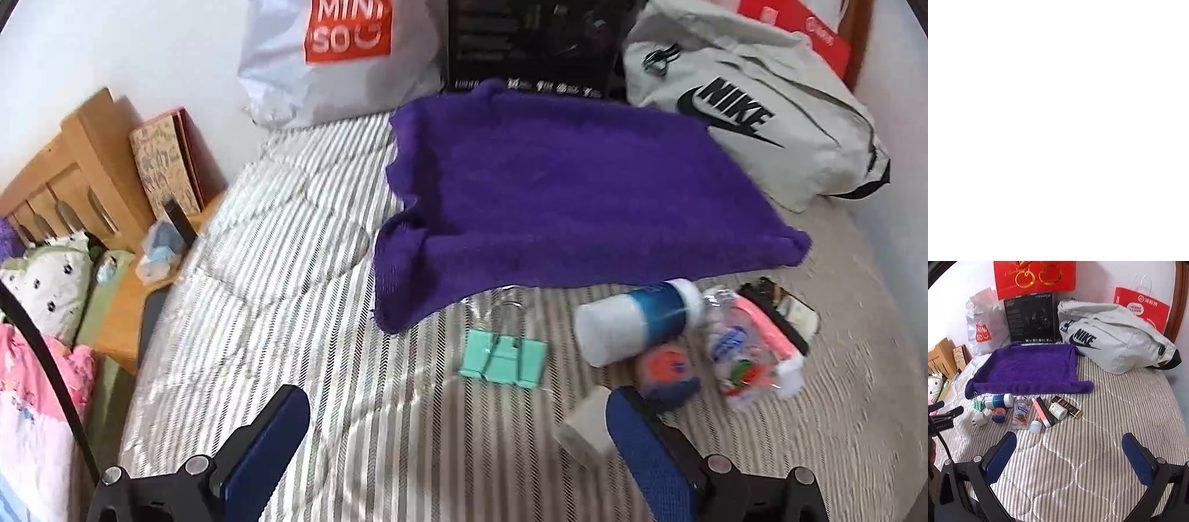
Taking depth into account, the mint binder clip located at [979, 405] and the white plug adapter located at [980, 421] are 6 centimeters apart.
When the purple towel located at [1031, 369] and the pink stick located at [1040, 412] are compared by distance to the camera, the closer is the pink stick.
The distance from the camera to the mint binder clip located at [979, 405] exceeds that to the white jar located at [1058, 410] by 4 centimeters.
